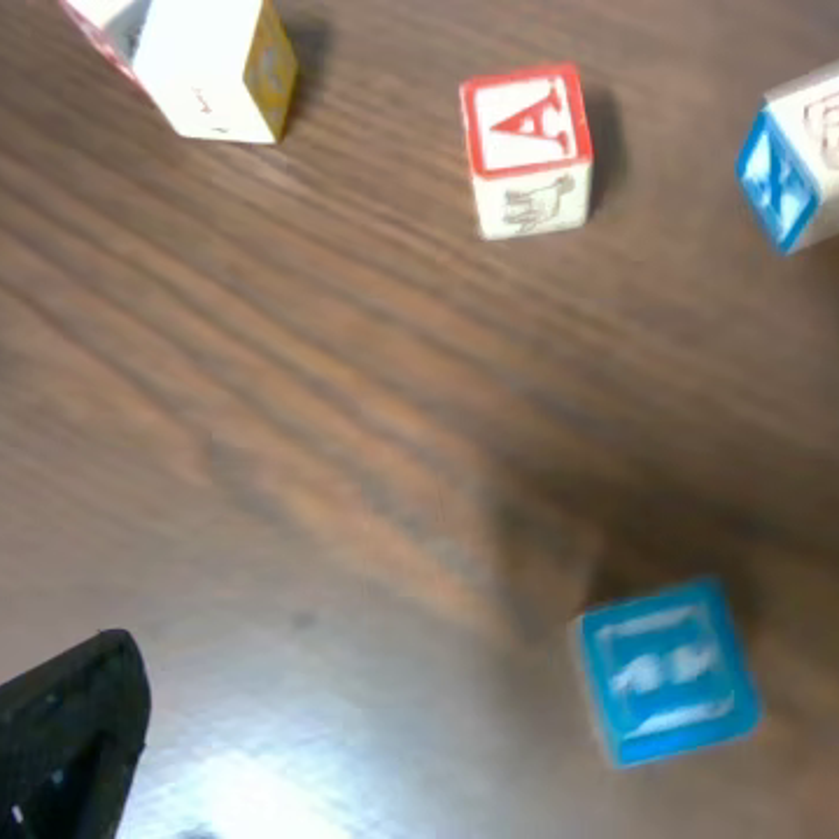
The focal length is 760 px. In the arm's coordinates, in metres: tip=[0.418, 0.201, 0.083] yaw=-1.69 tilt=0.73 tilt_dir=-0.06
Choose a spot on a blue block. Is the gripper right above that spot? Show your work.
Blue block: at (674, 691)
Spot straight below the gripper: (526, 674)
Offset right in the picture ≈ 0.031 m
Offset up in the picture ≈ -0.002 m
Picture right, in the arm's axes = (cos(yaw), sin(yaw)) = (cos(-1.69), sin(-1.69)) = (-0.119, -0.993)
Picture up, in the arm's axes = (-sin(yaw), cos(yaw)) = (0.993, -0.119)
Move = offset right * picture right + offset up * picture up = 0.031 * (-0.119, -0.993) + (-0.002) * (0.993, -0.119) = (-0.006, -0.031) m
New position = tip + move = (0.418, 0.201) + (-0.006, -0.031) = (0.412, 0.170) m
Length of the move = sqrt((-0.006)^2 + (-0.031)^2) = 0.032 m
Lined up (within 0.02 m)? 0.032 >= 0.02, so no
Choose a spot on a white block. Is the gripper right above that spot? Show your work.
White block: at (833, 154)
Spot straight below the gripper: (526, 674)
Offset right in the picture ≈ 0.074 m
Offset up in the picture ≈ 0.117 m
Picture right, in the arm's axes = (cos(yaw), sin(yaw)) = (cos(-1.69), sin(-1.69)) = (-0.119, -0.993)
Picture up, in the arm's axes = (-sin(yaw), cos(yaw)) = (0.993, -0.119)
Move = offset right * picture right + offset up * picture up = 0.074 * (-0.119, -0.993) + 0.117 * (0.993, -0.119) = (0.107, -0.087) m
New position = tip + move = (0.418, 0.201) + (0.107, -0.087) = (0.525, 0.114) m
Length of the move = sqrt(0.107^2 + (-0.087)^2) = 0.138 m
Lined up (within 0.02 m)? 0.138 >= 0.02, so no
